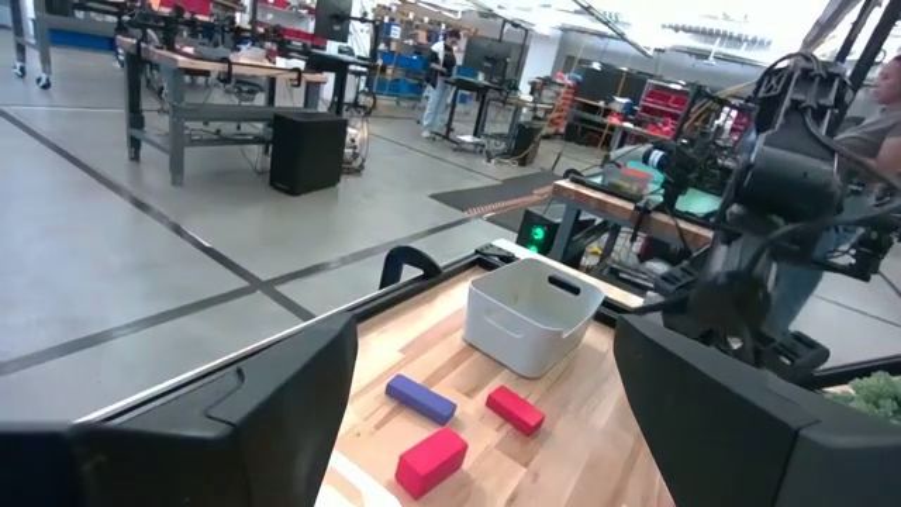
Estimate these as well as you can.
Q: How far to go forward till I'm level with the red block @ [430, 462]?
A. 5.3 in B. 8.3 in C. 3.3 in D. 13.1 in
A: B
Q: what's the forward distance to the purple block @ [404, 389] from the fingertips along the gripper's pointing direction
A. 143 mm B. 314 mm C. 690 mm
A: B
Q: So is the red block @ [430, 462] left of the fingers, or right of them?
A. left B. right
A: A
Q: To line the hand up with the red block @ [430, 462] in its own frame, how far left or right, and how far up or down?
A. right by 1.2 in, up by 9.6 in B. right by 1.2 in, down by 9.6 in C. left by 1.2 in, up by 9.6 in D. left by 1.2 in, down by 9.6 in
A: D
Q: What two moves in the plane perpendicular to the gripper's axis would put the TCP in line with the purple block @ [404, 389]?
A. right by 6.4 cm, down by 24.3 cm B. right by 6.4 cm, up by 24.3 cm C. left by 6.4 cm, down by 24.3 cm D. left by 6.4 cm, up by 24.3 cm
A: C
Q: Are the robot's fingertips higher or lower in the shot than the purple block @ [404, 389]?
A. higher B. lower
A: A
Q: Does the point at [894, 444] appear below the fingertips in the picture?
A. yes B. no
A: A
